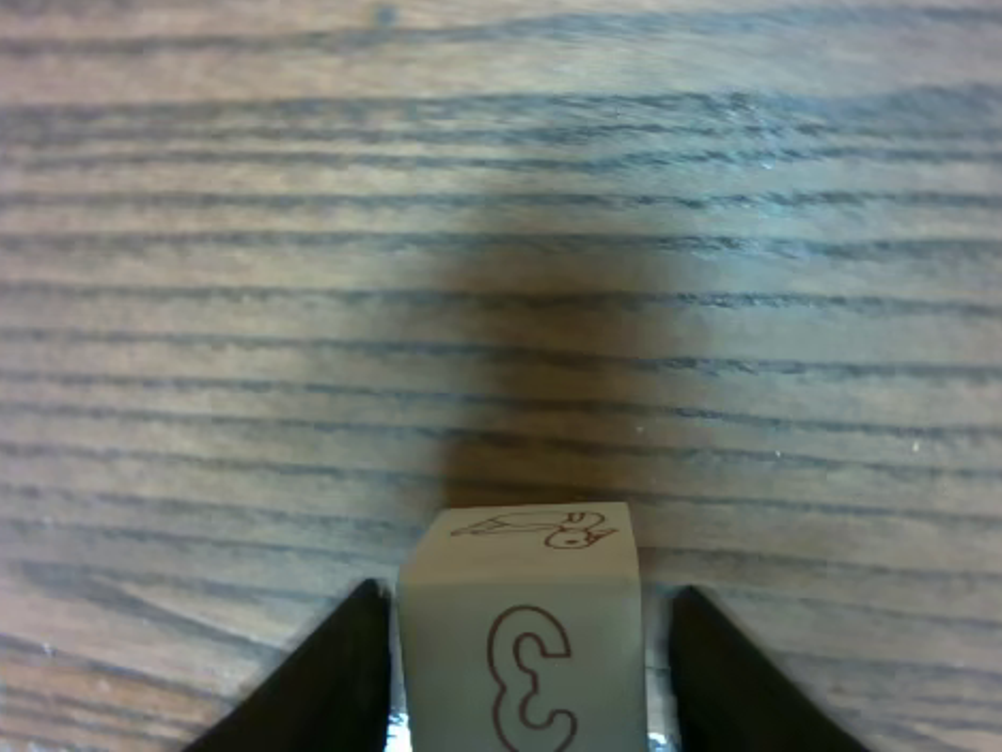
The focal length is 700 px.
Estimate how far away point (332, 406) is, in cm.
11.5
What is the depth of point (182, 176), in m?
0.114
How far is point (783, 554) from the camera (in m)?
0.113
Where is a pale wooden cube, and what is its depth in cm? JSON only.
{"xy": [520, 665], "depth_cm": 7.9}
